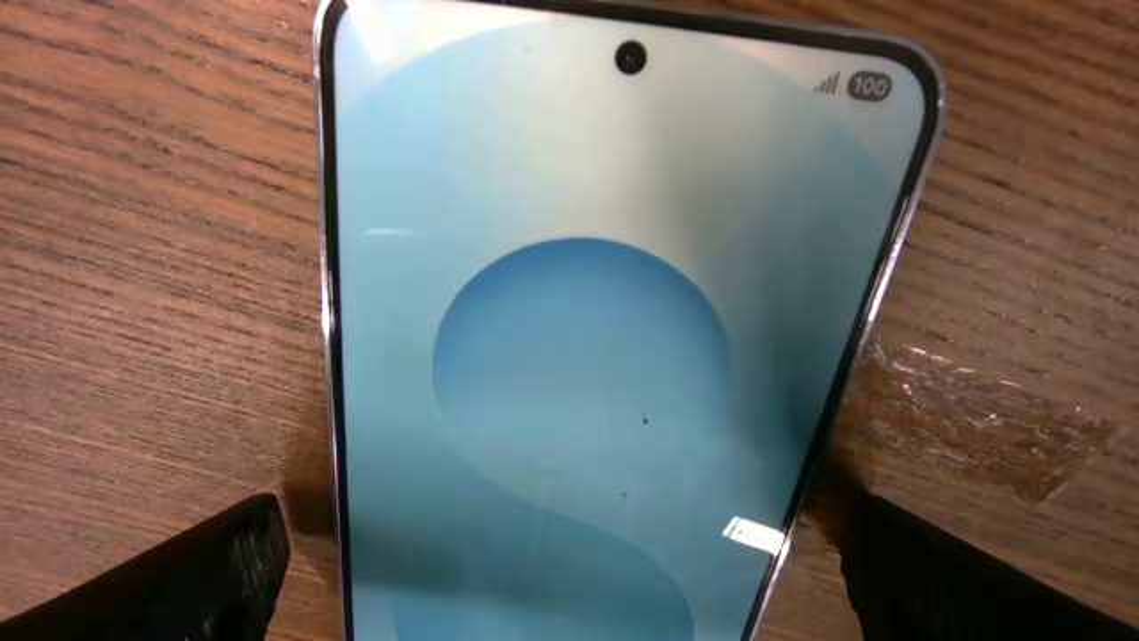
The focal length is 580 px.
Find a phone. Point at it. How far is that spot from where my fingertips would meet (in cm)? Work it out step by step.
Where the fingertips would meet: pixel (564, 527), depth ≈ 9.5 cm
Phone: pixel (623, 175), depth ≈ 7.3 cm
Ahead = object depth − fingertip depth = 7.3 − 9.5 = -2.2 cm
Right of the fingertips ≈ 0.8 cm
Down from the fingertips ≈ -5.2 cm
Distance = √(ahead² + right² + down²) = √((-2.2)² + 0.8² + (-5.2)²) = 5.7 cm
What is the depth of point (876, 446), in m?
0.092
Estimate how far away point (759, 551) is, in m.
0.099
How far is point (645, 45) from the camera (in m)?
0.068
